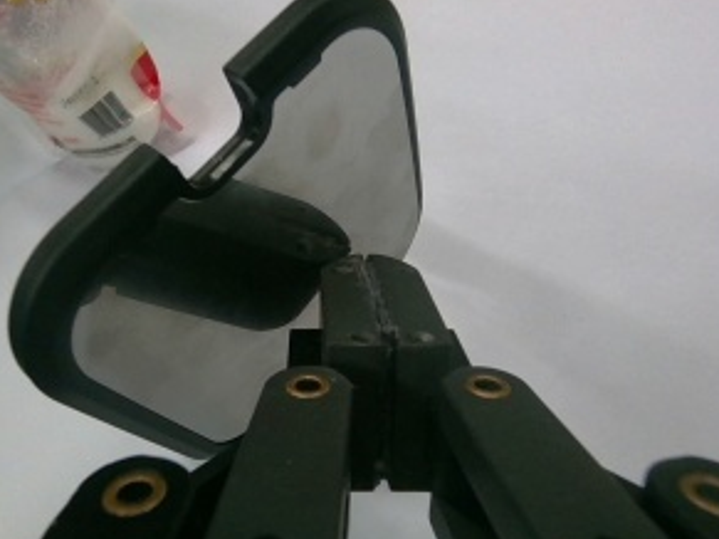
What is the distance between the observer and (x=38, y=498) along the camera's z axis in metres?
0.226

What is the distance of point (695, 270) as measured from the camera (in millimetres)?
202

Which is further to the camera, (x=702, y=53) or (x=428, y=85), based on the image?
(x=428, y=85)

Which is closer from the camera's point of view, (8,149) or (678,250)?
(678,250)

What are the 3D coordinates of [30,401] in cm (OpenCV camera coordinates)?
(-16.5, 6.7, 25.7)

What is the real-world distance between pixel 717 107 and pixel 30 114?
14.18 inches

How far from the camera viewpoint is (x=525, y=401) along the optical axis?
2.77 inches

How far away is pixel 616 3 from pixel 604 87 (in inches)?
2.58

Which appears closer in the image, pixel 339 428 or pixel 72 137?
pixel 339 428

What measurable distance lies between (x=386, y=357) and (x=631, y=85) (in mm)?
237

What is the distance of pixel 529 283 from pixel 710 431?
7.6cm

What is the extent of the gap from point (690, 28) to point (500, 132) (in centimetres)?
10.3

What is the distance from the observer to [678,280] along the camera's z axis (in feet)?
0.661

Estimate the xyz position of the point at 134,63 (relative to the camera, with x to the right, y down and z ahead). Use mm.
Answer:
(-128, -117, 296)

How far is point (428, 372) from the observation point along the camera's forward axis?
0.267 ft

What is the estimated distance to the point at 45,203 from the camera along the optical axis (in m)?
0.345

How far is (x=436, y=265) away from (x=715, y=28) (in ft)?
0.582

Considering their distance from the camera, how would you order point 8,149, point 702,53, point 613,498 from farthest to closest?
1. point 8,149
2. point 702,53
3. point 613,498

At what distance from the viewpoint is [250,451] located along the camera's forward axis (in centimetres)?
5.9

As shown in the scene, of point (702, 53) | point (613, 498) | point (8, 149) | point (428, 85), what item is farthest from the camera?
point (8, 149)

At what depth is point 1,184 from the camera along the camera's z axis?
375mm

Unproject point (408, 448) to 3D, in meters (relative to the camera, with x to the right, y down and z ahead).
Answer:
(0.007, 0.027, 0.082)

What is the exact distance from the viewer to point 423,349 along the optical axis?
81mm
